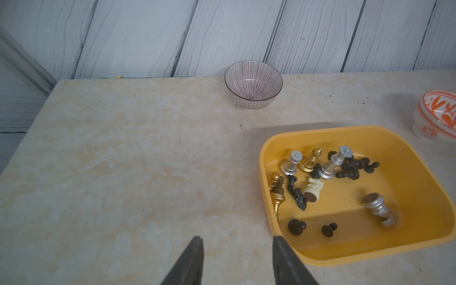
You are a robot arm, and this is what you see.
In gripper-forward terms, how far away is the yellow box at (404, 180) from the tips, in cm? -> 13.9 cm
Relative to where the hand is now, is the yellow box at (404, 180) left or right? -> right
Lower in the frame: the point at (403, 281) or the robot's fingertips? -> the point at (403, 281)
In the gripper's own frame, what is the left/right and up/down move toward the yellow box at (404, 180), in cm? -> right by 27.1 cm, then down by 6.6 cm
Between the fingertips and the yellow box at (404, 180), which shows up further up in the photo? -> the yellow box at (404, 180)
